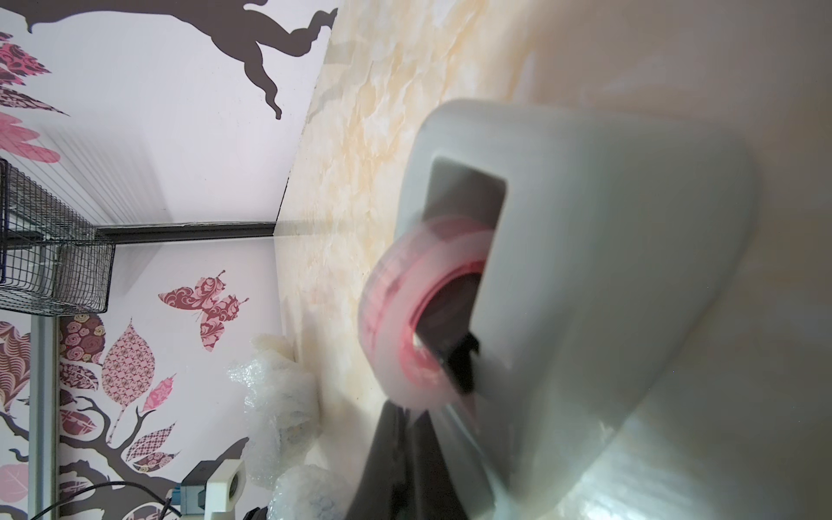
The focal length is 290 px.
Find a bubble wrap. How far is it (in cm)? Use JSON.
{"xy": [281, 396], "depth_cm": 37.2}
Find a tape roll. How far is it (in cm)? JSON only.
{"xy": [440, 251], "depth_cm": 6.3}
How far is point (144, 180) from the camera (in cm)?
54.2
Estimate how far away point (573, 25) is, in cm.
8.5
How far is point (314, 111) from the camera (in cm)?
35.9
